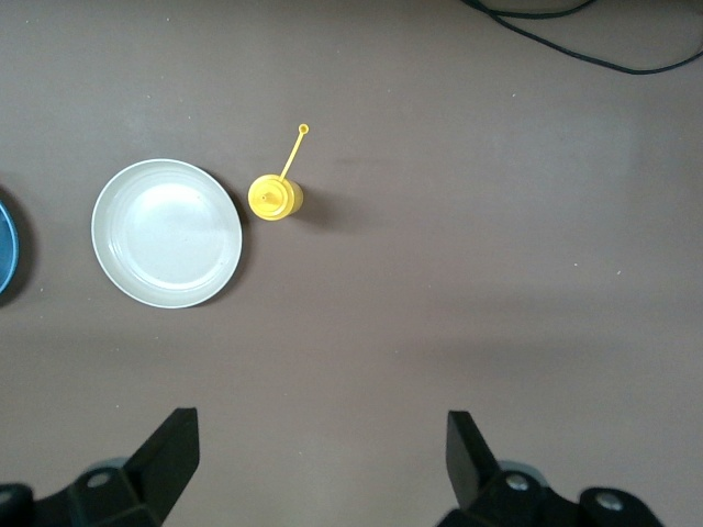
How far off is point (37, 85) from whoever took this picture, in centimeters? 55.2
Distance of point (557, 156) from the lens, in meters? 0.576
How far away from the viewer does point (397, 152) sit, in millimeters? 570
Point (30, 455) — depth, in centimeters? 63.1
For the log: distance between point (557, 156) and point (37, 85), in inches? 27.5
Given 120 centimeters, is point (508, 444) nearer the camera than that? Yes.
